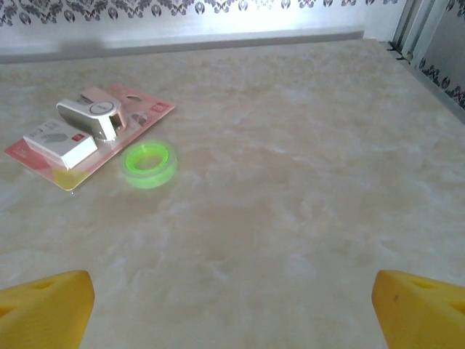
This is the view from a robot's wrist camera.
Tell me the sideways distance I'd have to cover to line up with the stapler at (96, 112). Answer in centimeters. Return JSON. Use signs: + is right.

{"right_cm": -12.0}

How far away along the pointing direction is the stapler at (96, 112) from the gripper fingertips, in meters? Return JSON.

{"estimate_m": 0.183}

